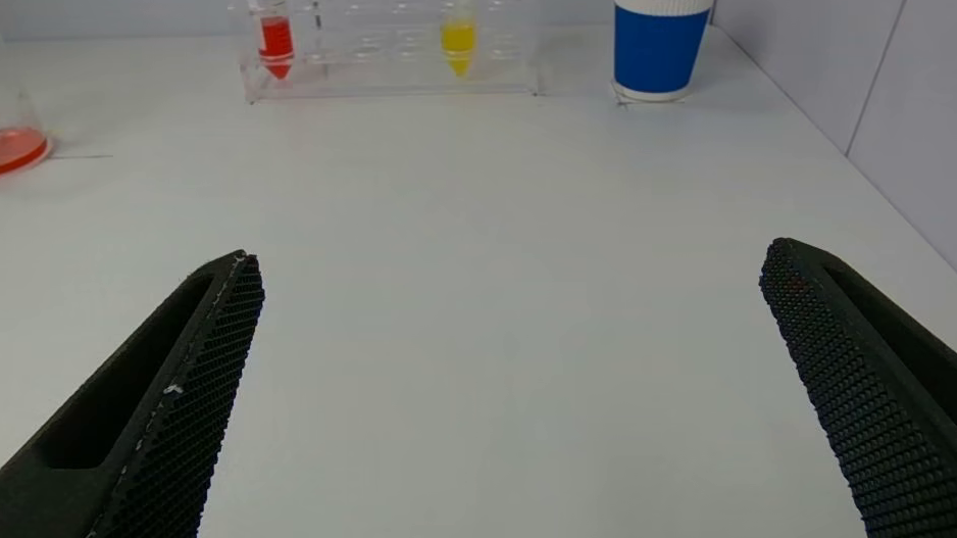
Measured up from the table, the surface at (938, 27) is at 9.7cm.
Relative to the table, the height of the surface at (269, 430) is 0.0cm.
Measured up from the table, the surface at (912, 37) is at 8.6cm.
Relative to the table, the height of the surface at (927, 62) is 7.9cm.
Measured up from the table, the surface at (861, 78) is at 4.9cm.
